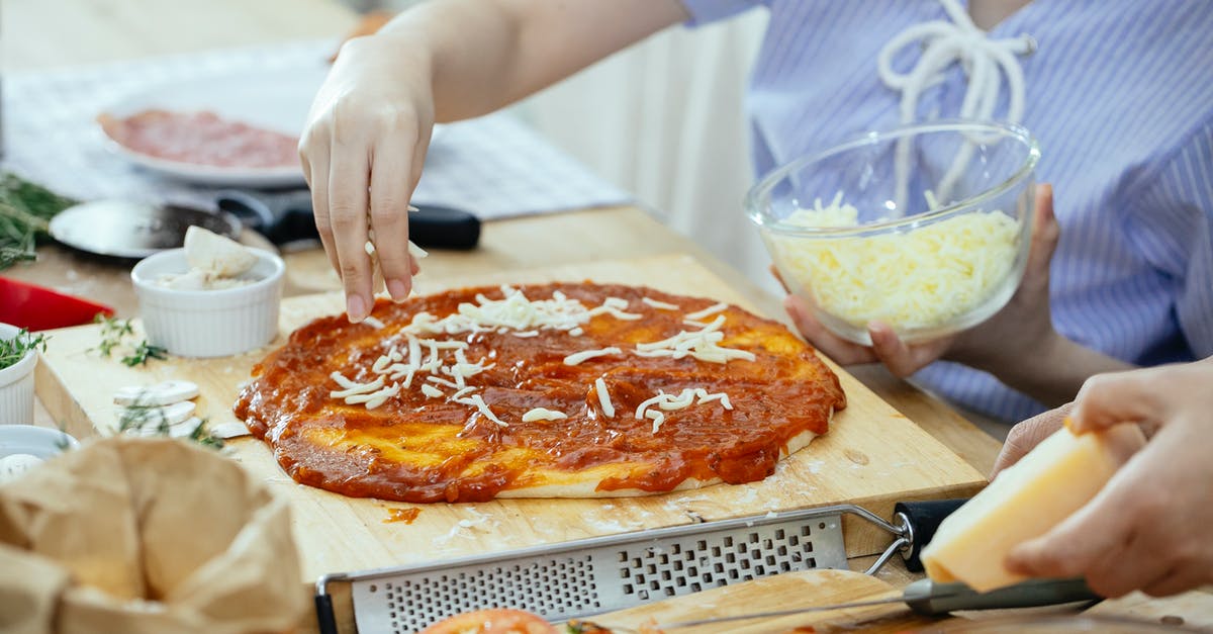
(1) Tell me whether the surface at (1083,120) is closer to the camera than the white plate. Answer yes or no.
Solution: yes
(2) In this image, is the metal grater over 20 in away from the camera? Answer yes or no.
Solution: yes
(3) distance from camera to the shredded cheese in bowl at (902,271) (inches)? Reply in plain English.
Solution: Roughly 38.3 in.
(4) Which is more close to camera, the surface at (810,42) or the surface at (3,297)? Reply in plain English.
Solution: The surface at (3,297) is in front.
(5) In this picture, how far from the camera is the pizza dough (inches)? Reply in plain English.
Solution: Approximately 37.8 in.
